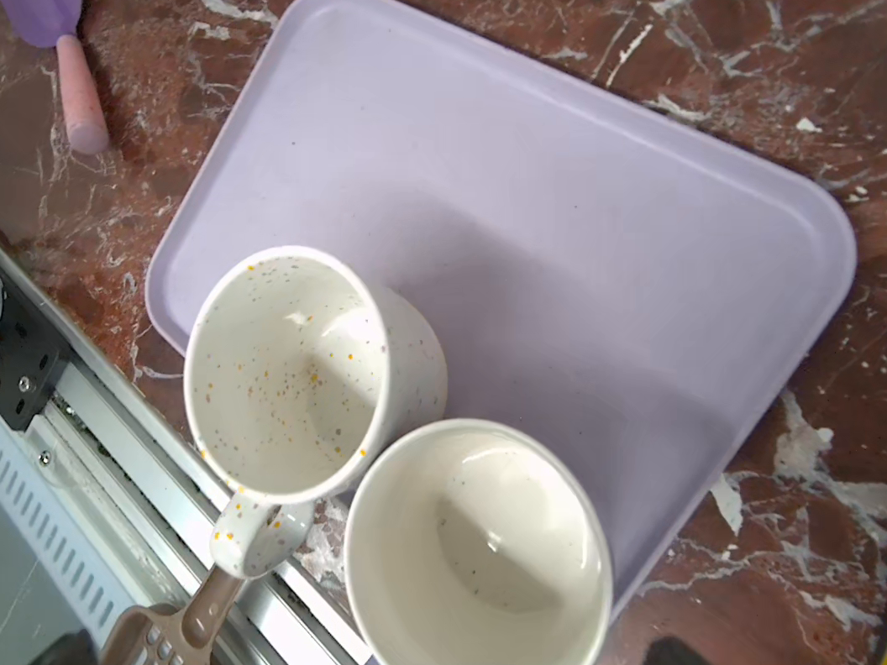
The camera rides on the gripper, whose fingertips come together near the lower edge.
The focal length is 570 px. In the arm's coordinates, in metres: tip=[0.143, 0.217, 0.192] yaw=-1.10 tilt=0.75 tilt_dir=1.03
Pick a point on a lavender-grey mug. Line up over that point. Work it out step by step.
Lavender-grey mug: pixel (479, 571)
Going straight down, the gripper lands at: (529, 517)
Offset right in the picture ≈ -0.023 m
Offset up in the picture ≈ -0.023 m
Picture right, in the arm's axes = (cos(yaw), sin(yaw)) = (cos(-1.10), sin(-1.10)) = (0.454, -0.891)
Picture up, in the arm's axes = (-sin(yaw), cos(yaw)) = (0.891, 0.454)
Move = offset right × picture right + offset up × picture up = -0.023 × (0.454, -0.891) + (-0.023) × (0.891, 0.454) = (-0.031, 0.010) m
New position = tip + move = (0.143, 0.217) + (-0.031, 0.010) = (0.112, 0.227) m
Length of the move = √((-0.031)² + 0.010²) = 0.033 m
Lined up before the move (within 0.02 m)? 0.033 ≥ 0.02, so no
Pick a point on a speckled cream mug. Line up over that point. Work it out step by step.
Speckled cream mug: pixel (286, 380)
Going straight down, the gripper lands at: (529, 517)
Offset right in the picture ≈ -0.115 m
Offset up in the picture ≈ 0.059 m
Picture right, in the arm's axes = (cos(yaw), sin(yaw)) = (cos(-1.10), sin(-1.10)) = (0.454, -0.891)
Picture up, in the arm's axes = (-sin(yaw), cos(yaw)) = (0.891, 0.454)
Move = offset right × picture right + offset up × picture up = -0.115 × (0.454, -0.891) + 0.059 × (0.891, 0.454) = (0.000, 0.129) m
New position = tip + move = (0.143, 0.217) + (0.000, 0.129) = (0.143, 0.346) m
Length of the move = √(0.000² + 0.129²) = 0.129 m
Lined up before the move (within 0.02 m)? 0.129 ≥ 0.02, so no
